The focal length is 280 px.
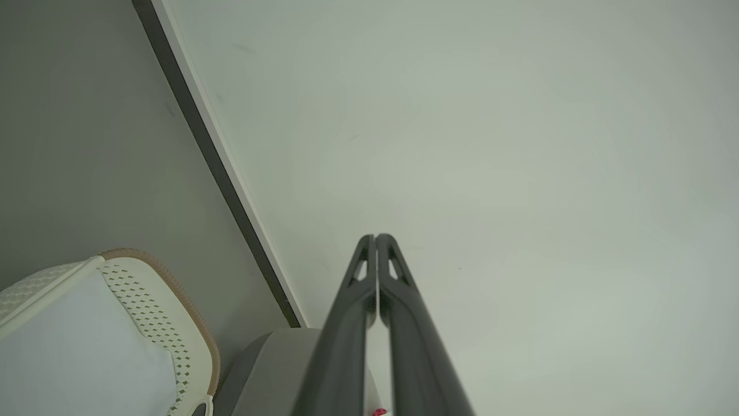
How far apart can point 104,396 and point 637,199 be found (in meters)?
1.089

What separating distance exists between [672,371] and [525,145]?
1123 mm

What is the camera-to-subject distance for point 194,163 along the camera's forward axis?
0.662 meters

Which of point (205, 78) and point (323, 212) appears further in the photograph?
point (323, 212)

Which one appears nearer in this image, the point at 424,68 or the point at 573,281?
the point at 424,68

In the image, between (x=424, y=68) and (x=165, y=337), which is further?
(x=424, y=68)

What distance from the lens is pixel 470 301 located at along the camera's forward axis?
881 mm

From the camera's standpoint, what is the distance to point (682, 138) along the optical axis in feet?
1.829

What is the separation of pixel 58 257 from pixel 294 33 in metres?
0.537

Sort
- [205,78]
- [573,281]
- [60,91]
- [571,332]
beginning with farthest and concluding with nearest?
1. [571,332]
2. [573,281]
3. [205,78]
4. [60,91]

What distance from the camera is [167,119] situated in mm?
597

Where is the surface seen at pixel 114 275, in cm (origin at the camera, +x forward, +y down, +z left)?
(39.1, 8.1, 36.8)

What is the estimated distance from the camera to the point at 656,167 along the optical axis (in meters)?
0.597

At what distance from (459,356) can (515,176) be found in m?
0.730

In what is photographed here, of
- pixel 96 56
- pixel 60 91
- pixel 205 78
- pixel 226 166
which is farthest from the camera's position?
pixel 226 166

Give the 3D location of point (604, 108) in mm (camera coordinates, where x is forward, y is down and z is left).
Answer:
(551, -224, -474)

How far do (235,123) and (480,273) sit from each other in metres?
0.753

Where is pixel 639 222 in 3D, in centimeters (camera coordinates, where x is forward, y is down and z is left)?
(67.2, 0.8, -66.6)

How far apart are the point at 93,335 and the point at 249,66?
1.766 ft

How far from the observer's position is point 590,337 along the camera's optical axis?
0.911 metres

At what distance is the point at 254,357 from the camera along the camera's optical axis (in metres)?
0.662

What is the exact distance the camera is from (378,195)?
0.709 m

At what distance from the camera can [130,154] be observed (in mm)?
510
